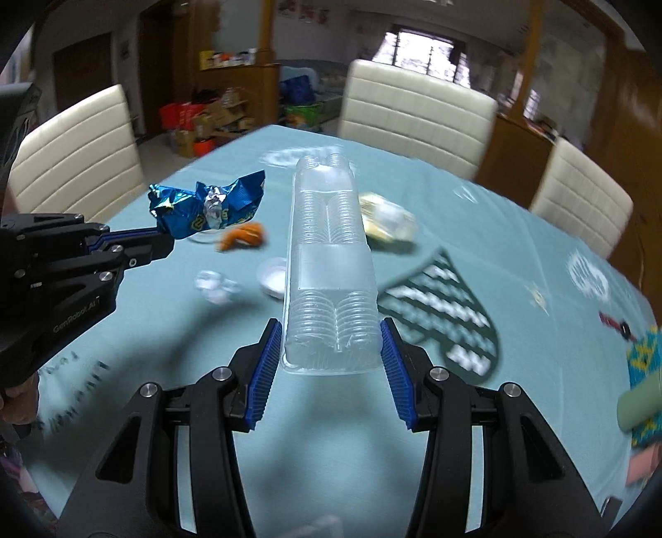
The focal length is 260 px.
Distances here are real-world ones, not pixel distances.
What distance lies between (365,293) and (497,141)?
191.7cm

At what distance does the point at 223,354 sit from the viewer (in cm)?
18.2

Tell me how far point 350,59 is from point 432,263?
6.10 metres

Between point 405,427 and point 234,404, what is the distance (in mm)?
148

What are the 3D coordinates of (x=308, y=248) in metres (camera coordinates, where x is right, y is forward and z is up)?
(-0.012, 0.134, 0.009)

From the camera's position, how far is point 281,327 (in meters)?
0.12

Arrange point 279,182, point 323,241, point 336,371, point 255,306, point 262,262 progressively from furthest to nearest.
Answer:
point 279,182 > point 262,262 > point 255,306 > point 323,241 > point 336,371

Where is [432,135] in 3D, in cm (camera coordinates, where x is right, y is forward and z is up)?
(26.6, 56.6, 33.7)

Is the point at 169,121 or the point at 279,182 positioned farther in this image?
the point at 169,121

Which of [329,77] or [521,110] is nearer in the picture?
[521,110]

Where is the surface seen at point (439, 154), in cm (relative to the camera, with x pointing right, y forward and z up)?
(28.7, 58.5, 29.2)

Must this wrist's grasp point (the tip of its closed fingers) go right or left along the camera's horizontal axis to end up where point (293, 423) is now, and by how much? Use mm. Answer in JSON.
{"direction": "left", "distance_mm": 27}

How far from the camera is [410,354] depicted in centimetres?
8.9

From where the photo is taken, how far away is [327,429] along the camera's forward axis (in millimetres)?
153

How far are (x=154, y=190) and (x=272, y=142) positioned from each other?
0.40 meters

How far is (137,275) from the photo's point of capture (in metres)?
0.22

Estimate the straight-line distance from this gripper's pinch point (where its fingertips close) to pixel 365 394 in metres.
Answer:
0.08

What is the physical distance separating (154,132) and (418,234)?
3.89 meters

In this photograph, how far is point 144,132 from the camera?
251.3 centimetres

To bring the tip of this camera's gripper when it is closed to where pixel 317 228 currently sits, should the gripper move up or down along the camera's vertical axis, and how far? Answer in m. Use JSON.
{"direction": "up", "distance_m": 0.058}

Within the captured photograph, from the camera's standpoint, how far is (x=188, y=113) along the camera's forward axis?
1.79 m

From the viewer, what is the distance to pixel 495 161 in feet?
4.76

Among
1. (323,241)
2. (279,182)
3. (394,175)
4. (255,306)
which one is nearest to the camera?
(323,241)

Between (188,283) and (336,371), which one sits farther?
(188,283)

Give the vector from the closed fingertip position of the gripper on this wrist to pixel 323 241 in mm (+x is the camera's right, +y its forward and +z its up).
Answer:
(-5, 10, 50)

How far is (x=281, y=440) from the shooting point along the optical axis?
0.471 feet

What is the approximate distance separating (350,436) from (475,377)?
0.403 feet
